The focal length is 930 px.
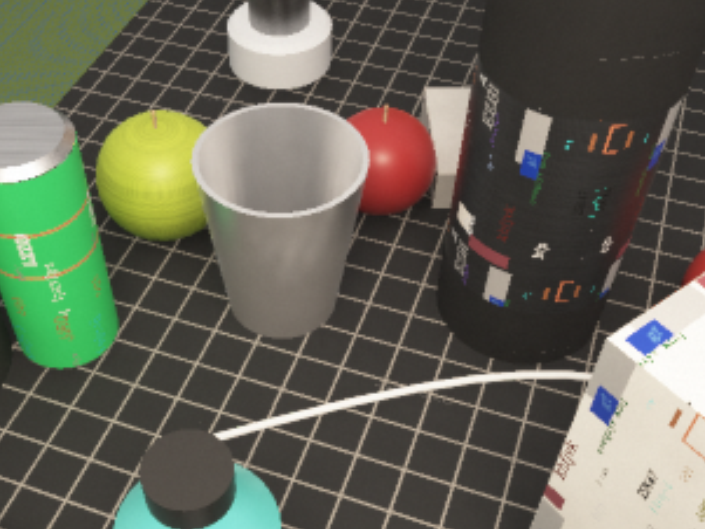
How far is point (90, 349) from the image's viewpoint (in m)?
0.463

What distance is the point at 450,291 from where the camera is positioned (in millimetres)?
486

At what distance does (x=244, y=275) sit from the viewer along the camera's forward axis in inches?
17.82

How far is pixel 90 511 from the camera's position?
414mm

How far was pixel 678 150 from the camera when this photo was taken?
2.015ft

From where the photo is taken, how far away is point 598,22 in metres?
0.346

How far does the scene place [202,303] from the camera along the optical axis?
1.661 feet

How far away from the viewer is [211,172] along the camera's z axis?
1.511ft

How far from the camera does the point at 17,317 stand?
0.442 m
